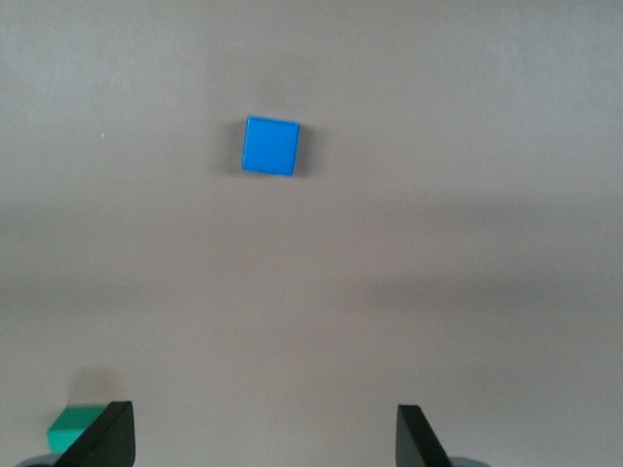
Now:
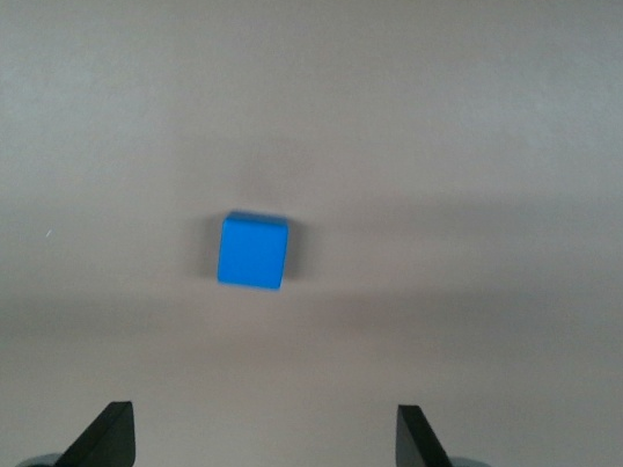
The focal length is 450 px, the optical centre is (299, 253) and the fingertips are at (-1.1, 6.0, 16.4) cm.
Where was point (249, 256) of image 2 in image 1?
[267, 146]
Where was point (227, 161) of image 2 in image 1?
[248, 74]
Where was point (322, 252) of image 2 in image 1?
[327, 152]
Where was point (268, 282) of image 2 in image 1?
[282, 168]
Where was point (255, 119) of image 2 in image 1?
[272, 39]
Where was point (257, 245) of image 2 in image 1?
[274, 137]
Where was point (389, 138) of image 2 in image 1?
[385, 57]
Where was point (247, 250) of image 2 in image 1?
[265, 141]
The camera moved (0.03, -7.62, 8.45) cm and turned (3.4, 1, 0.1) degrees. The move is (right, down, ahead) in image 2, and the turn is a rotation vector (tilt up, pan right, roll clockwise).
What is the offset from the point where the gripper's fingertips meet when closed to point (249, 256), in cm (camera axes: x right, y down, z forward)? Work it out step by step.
Same point in image 1: (267, 146)
Lens distortion: small
Corrected for the turn = (267, 146) rotated by (-3.4, -1, -0.1) degrees = (259, 174)
Disparity in y = 174 - 256 = -82 px
Pixels from centre = 174 - 253 = -79 px
Depth = (focal length * move down - pixels from centre * move ahead) / disparity = (450 * (-7.62) - (-79) * 8.45) / (-82) = (-3429 - (-667.55)) / (-82) = -2761.45 / (-82) = 33.7 cm
Right of the camera = (x - centre x) * depth / focal length = (249 - 299) * 33.7 / 450 = -3.7 cm
Down from the camera = (y - centre y) * depth / focal length = (256 - 253) * 33.7 / 450 = 0.2 cm
From the fingertips = (right, down, depth) - fingertips = (-3.7, 0.2, 33.7) - (-1.1, 6.0, 16.4) = (-2.6, -5.8, 17.3) cm
Between the fingers? no
